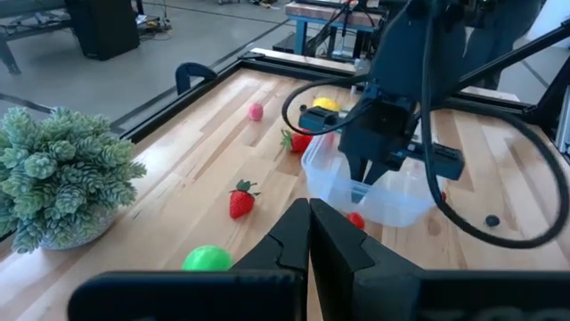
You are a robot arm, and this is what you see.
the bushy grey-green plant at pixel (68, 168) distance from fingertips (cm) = 25.5
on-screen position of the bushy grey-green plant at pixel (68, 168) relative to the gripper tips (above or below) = above
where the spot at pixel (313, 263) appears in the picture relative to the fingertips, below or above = below
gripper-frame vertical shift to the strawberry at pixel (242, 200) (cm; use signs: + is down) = 11.3
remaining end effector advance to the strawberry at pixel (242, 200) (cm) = 23.1
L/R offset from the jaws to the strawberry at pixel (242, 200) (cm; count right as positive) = -6.8
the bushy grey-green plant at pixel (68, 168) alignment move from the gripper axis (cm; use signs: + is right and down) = (-20.8, 3.7)
